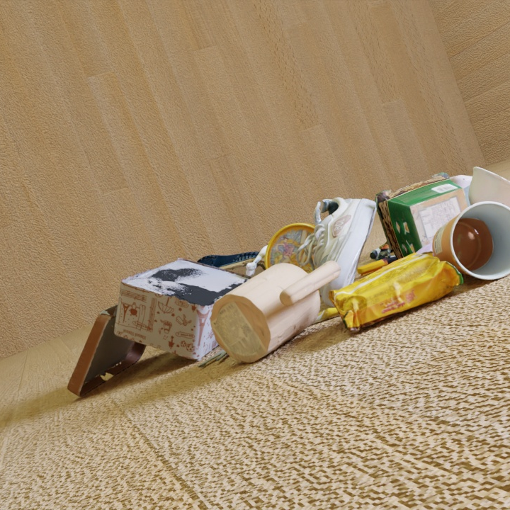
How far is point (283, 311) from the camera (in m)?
0.673
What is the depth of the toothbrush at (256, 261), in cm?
103.4
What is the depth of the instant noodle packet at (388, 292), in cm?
68.2
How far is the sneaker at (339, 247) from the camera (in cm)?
90.1
